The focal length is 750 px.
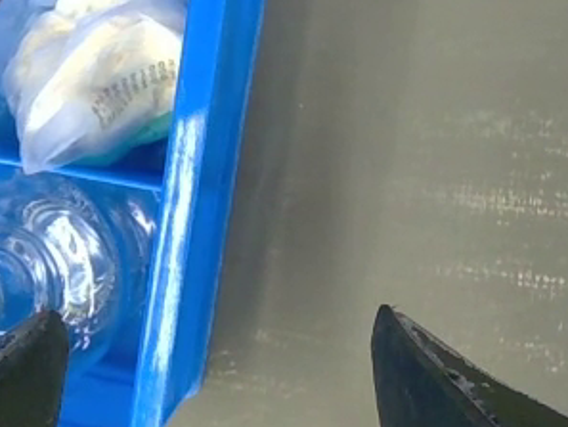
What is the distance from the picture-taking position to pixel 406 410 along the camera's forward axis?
0.122 metres

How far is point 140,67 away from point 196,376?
121 mm

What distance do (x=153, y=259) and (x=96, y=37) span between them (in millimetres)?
79

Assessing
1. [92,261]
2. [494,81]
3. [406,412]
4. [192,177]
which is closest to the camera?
[406,412]

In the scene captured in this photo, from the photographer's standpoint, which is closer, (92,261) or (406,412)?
(406,412)

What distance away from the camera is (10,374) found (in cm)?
10.7

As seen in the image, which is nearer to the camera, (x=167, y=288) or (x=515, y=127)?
(x=167, y=288)

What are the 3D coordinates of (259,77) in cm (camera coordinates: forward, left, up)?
(29.1, 1.0, 5.3)

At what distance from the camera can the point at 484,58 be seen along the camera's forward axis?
0.281m

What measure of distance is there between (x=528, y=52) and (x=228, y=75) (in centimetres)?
11.6

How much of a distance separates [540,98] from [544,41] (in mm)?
21

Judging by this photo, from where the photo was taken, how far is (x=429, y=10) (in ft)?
0.923

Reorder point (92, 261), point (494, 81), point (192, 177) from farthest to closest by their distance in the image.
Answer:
1. point (494, 81)
2. point (92, 261)
3. point (192, 177)

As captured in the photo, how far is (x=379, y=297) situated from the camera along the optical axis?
0.291 meters

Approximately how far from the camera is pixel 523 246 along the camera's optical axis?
0.284 m

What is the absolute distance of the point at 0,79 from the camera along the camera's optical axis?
27.3 cm

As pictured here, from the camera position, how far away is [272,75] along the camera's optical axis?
29.0cm

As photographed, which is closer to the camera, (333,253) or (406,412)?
(406,412)

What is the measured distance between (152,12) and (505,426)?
0.636 ft

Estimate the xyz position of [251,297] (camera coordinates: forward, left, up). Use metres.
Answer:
(0.297, 0.013, -0.033)

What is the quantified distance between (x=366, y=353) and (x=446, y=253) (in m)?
0.049

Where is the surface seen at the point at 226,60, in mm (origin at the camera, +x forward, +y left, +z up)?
(225, 17, 46)

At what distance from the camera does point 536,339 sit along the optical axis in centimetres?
28.6
